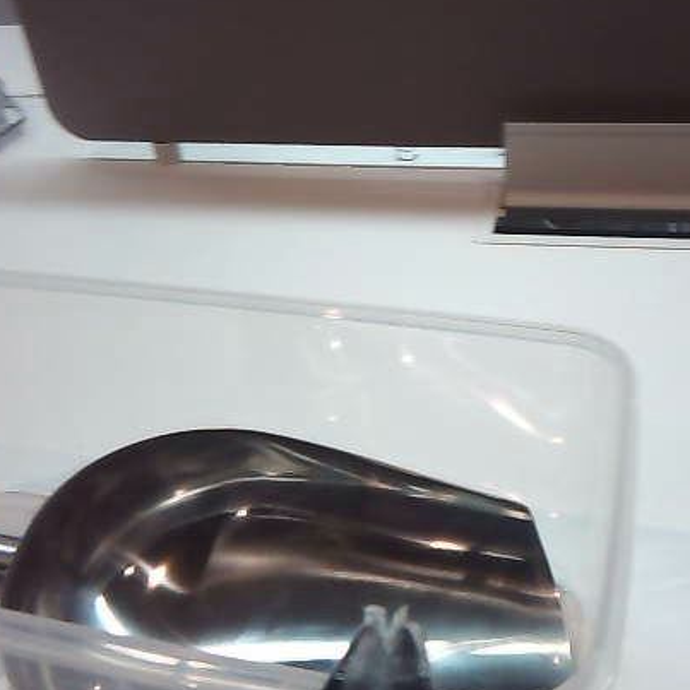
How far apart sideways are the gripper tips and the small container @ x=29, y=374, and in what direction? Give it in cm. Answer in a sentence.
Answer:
The lateral shift required before the jaws line up with the small container @ x=29, y=374 is 16.6 cm to the left.
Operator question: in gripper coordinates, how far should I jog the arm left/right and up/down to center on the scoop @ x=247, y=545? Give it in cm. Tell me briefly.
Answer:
You'd move 6.1 cm to the left and 10.9 cm down.
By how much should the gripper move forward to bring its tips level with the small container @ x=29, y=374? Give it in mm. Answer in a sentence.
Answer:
The fingertips would come level with the small container @ x=29, y=374 after a forward move of 197 mm.
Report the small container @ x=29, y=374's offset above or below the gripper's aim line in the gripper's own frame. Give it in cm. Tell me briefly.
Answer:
Shift 9.4 cm down.
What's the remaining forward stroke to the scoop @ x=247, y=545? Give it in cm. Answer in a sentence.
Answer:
In the pointing direction, the distance still to close between the jaws and the scoop @ x=247, y=545 is 12.0 cm.
